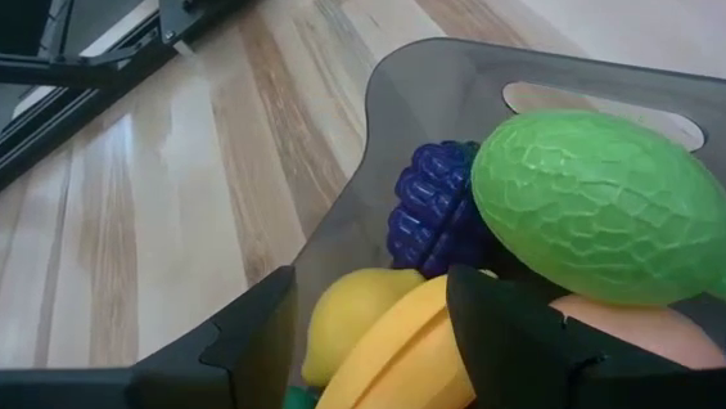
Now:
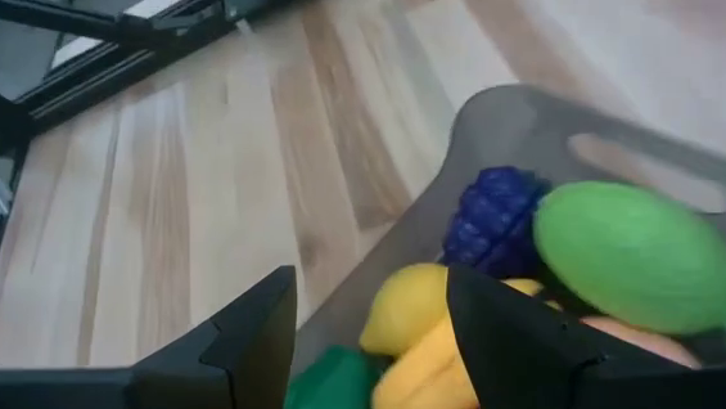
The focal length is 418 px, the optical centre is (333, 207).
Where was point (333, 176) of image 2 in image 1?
[278, 187]
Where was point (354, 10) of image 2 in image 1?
[289, 12]
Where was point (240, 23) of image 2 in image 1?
[178, 45]
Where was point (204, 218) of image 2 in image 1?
[152, 252]
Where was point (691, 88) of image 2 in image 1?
[653, 21]
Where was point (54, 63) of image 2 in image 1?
[12, 118]
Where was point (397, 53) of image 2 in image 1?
[335, 45]
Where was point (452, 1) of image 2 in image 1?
out of view
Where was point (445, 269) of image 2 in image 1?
[387, 273]
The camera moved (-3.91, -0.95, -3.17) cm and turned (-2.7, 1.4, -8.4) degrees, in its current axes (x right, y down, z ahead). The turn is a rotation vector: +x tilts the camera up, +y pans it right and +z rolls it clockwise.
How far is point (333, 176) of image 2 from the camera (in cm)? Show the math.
Same point in image 1: (278, 187)
Lens distortion: small
Corrected for the turn = (278, 187) rotated by (2.7, -1.4, 8.4) degrees = (272, 159)
Shift in x = 272 - 333 = -61 px
Pixels from centre = 272 - 333 = -61 px
Depth = (focal length * move right - pixels from centre * move ahead) / shift = (418 * (-3.91) - (-61) * (-3.17)) / (-61) = (-1634.38 - 193.37) / (-61) = -1827.75 / (-61) = 30.0 cm
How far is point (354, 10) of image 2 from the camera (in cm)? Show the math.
Same point in image 1: (289, 12)
Lens distortion: small
Corrected for the turn = (289, 12) rotated by (2.7, -1.4, 8.4) degrees = (309, -18)
Shift in x = 309 - 354 = -45 px
Pixels from centre = 309 - 333 = -24 px
Depth = (focal length * move right - pixels from centre * move ahead) / shift = (418 * (-3.91) - (-24) * (-3.17)) / (-45) = (-1634.38 - 76.08) / (-45) = -1710.46 / (-45) = 38.0 cm
